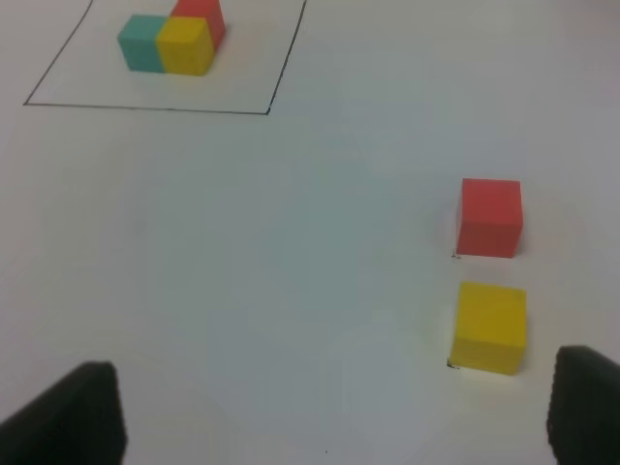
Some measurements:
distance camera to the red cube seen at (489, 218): 405 millimeters
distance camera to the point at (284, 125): 544 millimeters
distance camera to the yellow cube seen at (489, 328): 354 millimeters
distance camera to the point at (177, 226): 477 millimeters
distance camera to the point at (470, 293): 370 millimeters
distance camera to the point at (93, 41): 658 millimeters
